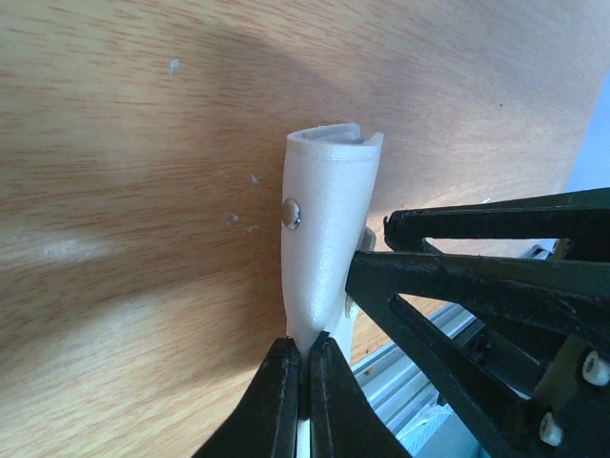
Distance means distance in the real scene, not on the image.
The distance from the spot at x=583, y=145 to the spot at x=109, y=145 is sixty-six centimetres.
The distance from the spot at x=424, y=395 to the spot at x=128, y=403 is twenty-nine centimetres.
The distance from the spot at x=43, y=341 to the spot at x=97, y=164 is four centimetres.
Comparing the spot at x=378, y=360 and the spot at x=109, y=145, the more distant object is the spot at x=378, y=360.
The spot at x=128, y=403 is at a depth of eleven centimetres.
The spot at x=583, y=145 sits fifty-four centimetres from the camera.
